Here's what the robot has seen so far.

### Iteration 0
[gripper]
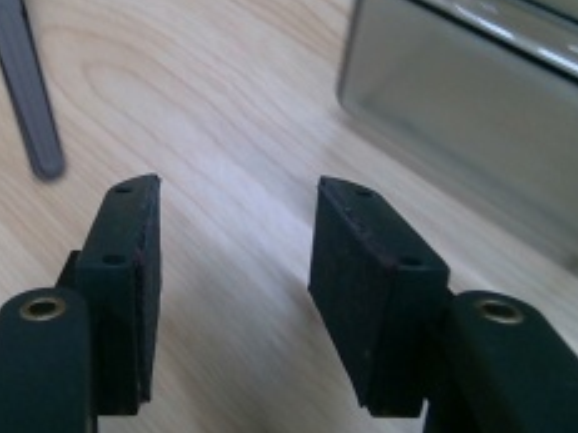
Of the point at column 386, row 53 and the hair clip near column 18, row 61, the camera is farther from the hair clip near column 18, row 61.
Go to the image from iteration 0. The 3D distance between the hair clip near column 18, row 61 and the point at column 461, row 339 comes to 13.0 cm.

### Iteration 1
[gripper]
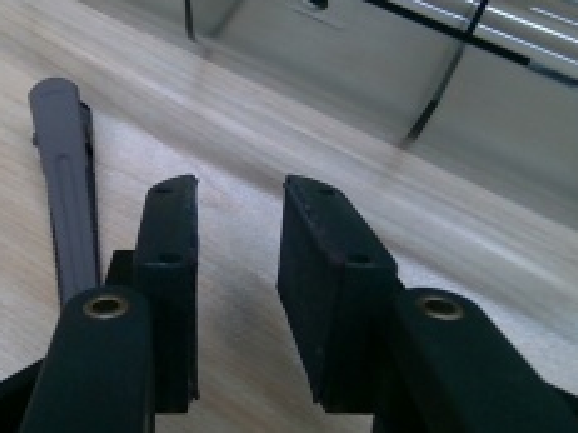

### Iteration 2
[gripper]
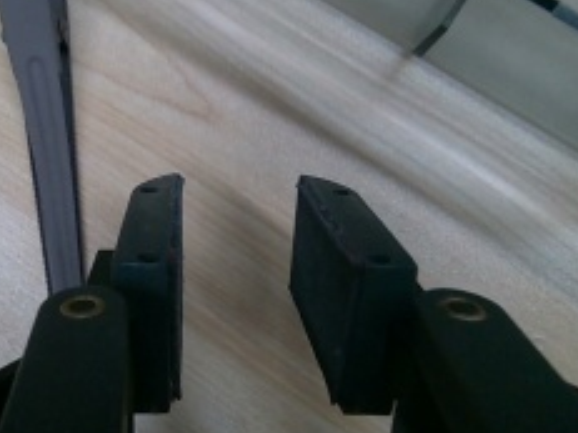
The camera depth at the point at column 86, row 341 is 6.0 cm.
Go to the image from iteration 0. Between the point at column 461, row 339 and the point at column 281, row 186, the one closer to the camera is the point at column 461, row 339.
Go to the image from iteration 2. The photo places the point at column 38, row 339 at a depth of 6.0 cm.

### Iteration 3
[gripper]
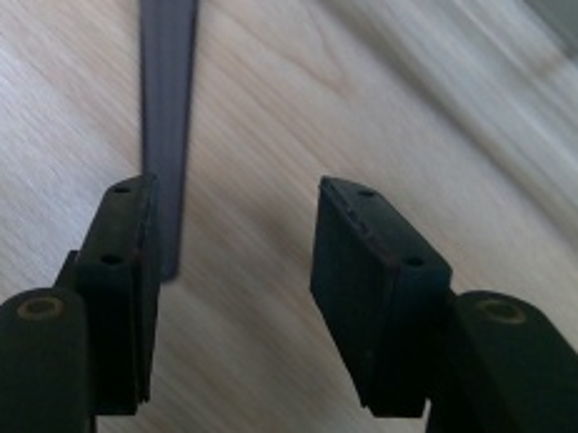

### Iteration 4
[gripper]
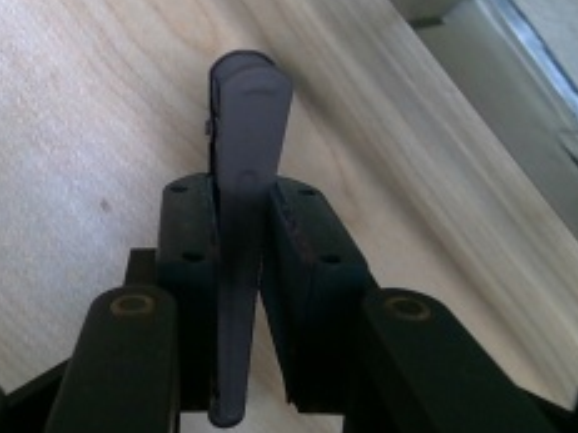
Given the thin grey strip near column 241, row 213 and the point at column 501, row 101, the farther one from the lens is the point at column 501, row 101.
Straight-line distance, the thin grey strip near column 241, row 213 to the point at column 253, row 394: 5.9 cm.
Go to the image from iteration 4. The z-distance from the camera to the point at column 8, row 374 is 12.3 cm.

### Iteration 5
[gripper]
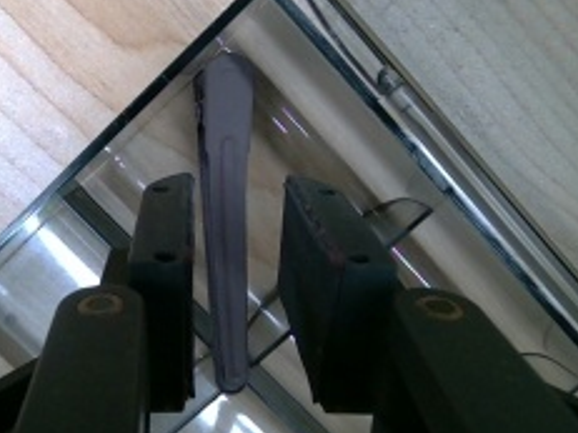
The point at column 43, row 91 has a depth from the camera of 13.5 cm.
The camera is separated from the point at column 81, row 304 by 6.6 cm.
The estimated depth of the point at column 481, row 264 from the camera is 16.4 cm.
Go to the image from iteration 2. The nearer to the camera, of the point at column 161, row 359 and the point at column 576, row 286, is the point at column 161, row 359.
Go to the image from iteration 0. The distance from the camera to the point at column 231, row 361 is 10.8 cm.
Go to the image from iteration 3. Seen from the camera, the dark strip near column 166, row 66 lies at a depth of 10.7 cm.
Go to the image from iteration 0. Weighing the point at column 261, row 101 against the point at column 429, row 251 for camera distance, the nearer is the point at column 429, row 251.
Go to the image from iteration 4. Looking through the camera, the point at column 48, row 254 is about 11.7 cm away.
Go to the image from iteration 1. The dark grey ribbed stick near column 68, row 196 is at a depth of 12.1 cm.
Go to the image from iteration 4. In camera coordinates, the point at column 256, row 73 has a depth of 8.5 cm.
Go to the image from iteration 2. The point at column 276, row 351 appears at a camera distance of 12.1 cm.
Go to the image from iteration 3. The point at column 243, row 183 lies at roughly 11.7 cm from the camera.
